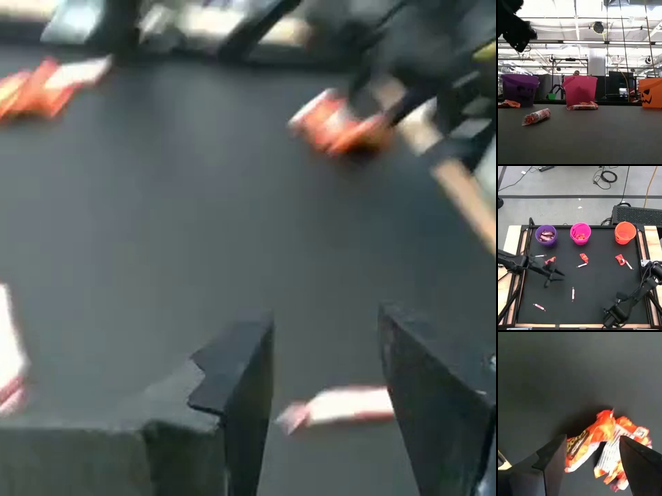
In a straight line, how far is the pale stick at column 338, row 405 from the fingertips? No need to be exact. 172 mm.
